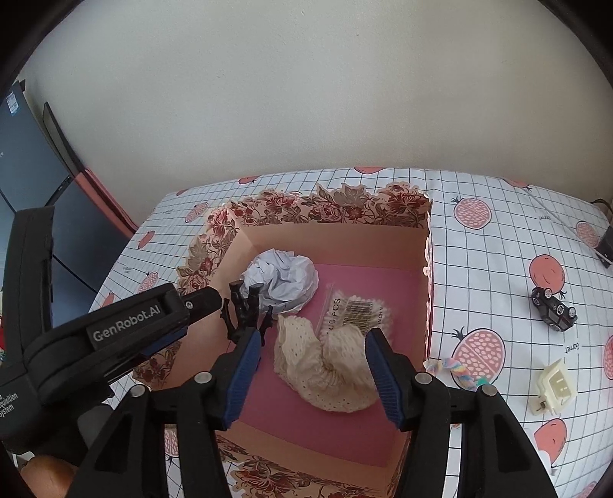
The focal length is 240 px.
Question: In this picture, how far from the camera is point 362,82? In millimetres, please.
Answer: 317 millimetres

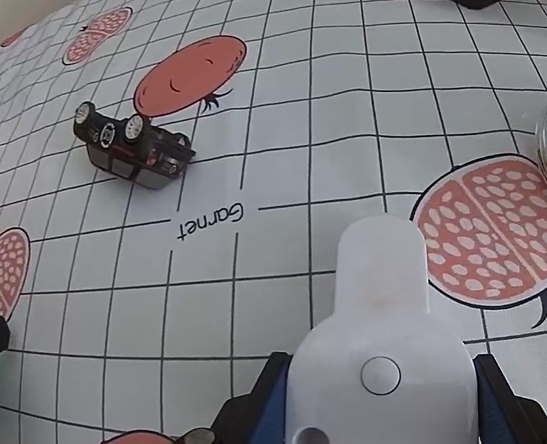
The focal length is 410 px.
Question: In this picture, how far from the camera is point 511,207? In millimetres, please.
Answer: 133 millimetres

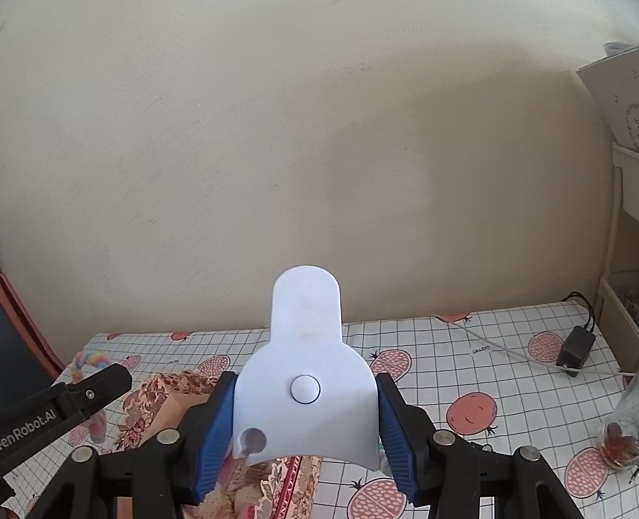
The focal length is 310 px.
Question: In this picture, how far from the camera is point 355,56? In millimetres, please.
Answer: 390 millimetres

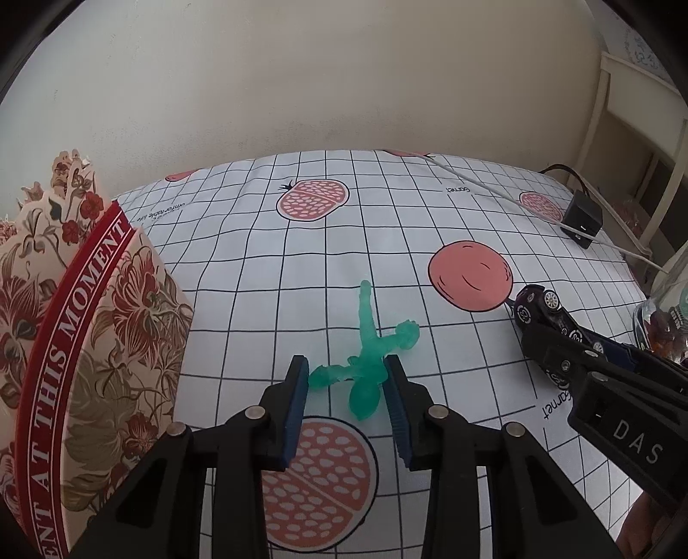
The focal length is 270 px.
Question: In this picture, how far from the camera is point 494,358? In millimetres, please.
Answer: 129 millimetres

